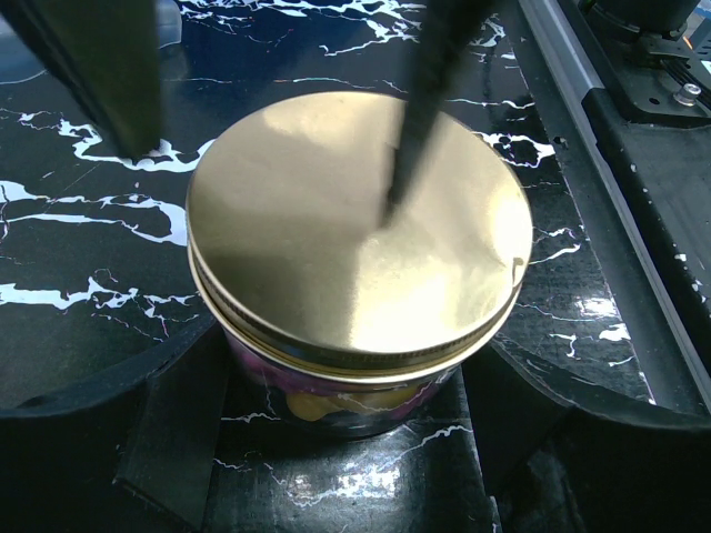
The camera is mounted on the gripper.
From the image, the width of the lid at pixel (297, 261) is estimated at 3.0 inches.
